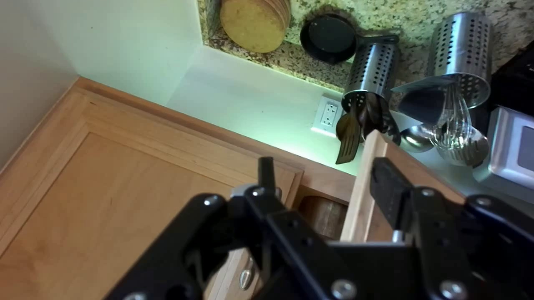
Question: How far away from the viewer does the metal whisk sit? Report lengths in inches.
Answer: 26.7 in.

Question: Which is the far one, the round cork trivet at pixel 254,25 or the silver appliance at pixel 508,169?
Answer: The round cork trivet.

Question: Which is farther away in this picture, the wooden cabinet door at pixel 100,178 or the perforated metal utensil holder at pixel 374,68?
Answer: The perforated metal utensil holder.

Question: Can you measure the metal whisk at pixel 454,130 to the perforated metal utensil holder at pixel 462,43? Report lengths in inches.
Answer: 7.2 in.

